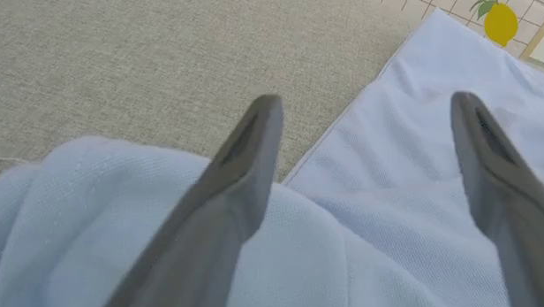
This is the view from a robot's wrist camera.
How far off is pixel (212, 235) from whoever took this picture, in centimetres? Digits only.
7.5
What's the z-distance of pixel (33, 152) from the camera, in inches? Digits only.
7.8
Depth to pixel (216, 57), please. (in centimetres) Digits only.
26.0
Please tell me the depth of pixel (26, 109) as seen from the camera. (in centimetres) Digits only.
21.1
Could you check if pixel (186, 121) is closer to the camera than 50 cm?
Yes
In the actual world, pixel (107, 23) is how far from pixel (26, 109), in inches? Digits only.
3.0
